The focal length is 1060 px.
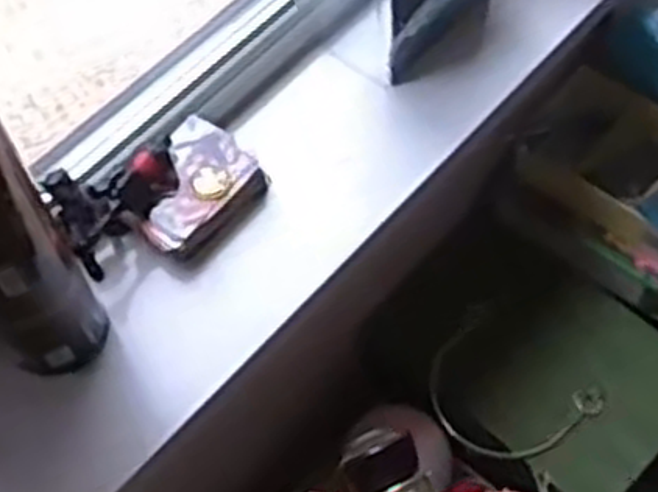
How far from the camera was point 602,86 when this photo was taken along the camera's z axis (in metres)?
1.00

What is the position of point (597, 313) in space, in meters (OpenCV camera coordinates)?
(0.248, 0.062, 0.965)

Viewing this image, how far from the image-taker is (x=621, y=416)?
917 mm

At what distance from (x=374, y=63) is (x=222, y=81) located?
0.408 feet

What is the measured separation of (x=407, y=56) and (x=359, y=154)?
0.09 metres

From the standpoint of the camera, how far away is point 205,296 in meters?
0.76

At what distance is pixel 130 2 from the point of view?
0.88 metres

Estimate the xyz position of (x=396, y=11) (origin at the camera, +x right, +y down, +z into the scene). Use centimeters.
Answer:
(5.0, -17.0, 77.0)

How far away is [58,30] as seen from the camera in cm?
86.4

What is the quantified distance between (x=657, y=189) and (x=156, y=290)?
1.603 feet

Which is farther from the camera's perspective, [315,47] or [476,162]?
[476,162]

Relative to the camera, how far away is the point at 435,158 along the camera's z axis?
2.615ft

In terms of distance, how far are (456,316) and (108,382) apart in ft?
1.21

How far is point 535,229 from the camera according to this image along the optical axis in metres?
0.98

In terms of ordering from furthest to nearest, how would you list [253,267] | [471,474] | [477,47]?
[471,474] → [477,47] → [253,267]

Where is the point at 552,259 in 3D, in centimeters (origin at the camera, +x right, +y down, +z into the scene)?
(20.8, 1.2, 97.7)

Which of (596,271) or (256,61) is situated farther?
(596,271)

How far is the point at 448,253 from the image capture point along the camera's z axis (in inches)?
38.43

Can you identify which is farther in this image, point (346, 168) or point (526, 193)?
point (526, 193)

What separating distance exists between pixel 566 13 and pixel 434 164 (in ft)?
0.59

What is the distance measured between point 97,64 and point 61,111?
2.08 inches

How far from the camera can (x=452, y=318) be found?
98.2 cm

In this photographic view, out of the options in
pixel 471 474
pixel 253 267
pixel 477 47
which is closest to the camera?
pixel 253 267
